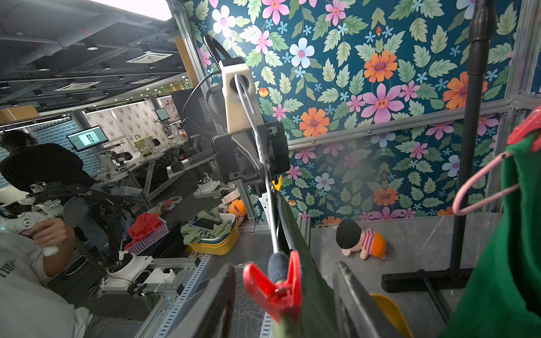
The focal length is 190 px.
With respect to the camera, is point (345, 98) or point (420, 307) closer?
point (420, 307)

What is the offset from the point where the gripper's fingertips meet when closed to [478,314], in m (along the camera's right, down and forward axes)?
(0.296, 0.159, 0.187)

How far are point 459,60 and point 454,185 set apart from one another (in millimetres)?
444

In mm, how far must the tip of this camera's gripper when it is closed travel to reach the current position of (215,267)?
885

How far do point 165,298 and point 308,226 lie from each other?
66.4 cm

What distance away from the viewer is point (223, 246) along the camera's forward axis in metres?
0.868

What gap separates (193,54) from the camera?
2.384 feet

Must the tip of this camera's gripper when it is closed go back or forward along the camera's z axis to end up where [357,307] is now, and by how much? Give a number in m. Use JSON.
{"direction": "back", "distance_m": 0.033}

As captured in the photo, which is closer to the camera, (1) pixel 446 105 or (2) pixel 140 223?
(1) pixel 446 105

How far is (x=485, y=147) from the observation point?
0.683 m

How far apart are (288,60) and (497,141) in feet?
2.577

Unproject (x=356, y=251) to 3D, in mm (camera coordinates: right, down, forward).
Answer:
(285, 300, 705)

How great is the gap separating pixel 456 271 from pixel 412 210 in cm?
34.1

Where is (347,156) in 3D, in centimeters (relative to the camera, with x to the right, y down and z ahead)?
(28.7, -3.2, 80.2)

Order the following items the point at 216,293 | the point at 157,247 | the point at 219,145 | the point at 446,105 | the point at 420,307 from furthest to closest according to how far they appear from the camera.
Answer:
the point at 157,247 > the point at 446,105 > the point at 420,307 > the point at 219,145 > the point at 216,293

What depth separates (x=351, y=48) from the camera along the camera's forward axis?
634 mm

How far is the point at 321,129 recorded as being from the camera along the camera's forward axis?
2.515 feet

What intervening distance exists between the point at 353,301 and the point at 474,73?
0.487m

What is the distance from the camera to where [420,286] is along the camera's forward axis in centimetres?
56.6

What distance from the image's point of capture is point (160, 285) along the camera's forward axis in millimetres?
804

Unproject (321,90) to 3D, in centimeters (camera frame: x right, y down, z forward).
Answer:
(15.6, -26.0, 71.0)

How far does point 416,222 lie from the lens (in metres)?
0.784

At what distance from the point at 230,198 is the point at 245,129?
2.844 ft

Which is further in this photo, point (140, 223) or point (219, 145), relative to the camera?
point (140, 223)

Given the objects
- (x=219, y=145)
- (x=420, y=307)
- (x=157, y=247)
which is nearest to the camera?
(x=219, y=145)

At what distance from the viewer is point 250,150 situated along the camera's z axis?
0.224 meters

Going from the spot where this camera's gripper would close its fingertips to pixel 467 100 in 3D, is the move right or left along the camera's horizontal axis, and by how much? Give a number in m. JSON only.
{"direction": "right", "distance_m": 0.374}
